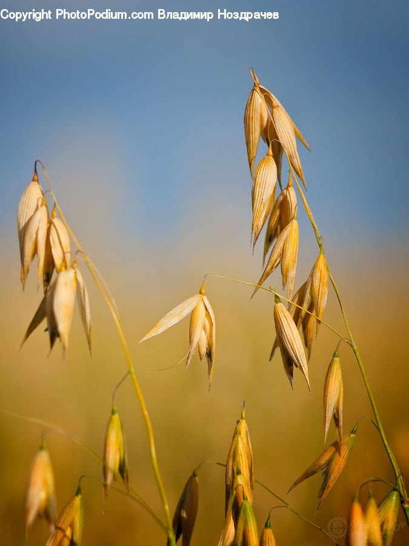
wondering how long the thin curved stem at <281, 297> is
35 mm
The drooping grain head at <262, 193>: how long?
25 mm
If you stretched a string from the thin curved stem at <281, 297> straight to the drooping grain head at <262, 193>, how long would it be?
27 mm
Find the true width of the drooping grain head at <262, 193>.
6 mm
